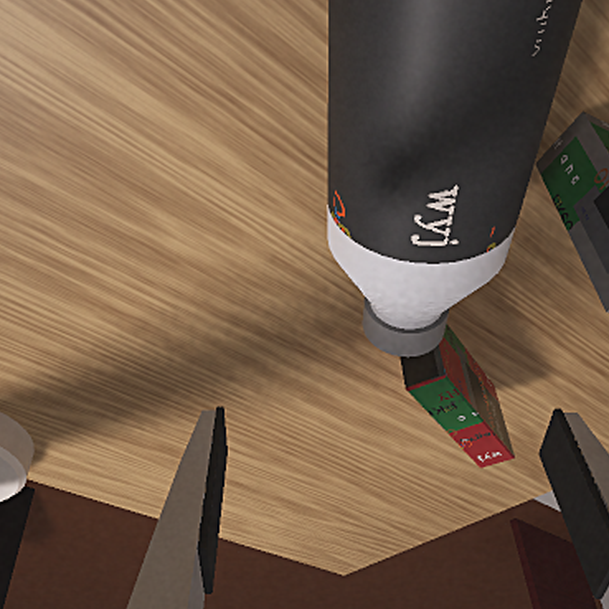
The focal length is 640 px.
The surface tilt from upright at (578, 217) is 0 deg.
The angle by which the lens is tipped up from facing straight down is 48 deg.
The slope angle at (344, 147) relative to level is 63 deg.
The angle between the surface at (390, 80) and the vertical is 54 deg.
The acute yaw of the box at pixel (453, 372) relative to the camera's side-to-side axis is 57 deg.
